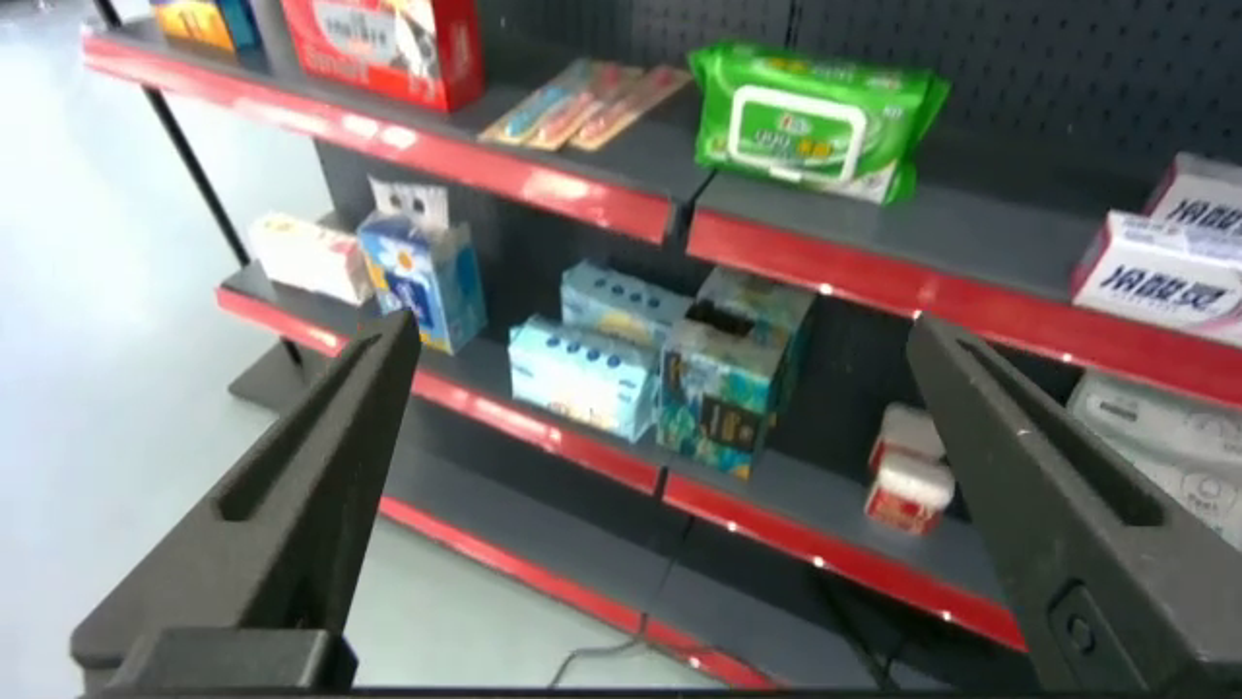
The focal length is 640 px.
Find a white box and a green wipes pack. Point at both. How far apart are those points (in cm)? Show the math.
White box: at (1157, 274), depth ≈ 44.3 cm
Green wipes pack: at (817, 125), depth ≈ 53.9 cm
Offset in the image plane ≈ 25.1 cm
Depth offset = 53.9 - 44.3 = 9.6 cm
Straight-line distance = √(offset in the image plane² + depth offset²) = √(25.1² + 9.6²) = 26.9 cm
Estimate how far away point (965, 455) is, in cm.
10.7
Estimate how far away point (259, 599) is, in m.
0.07
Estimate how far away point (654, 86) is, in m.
0.73
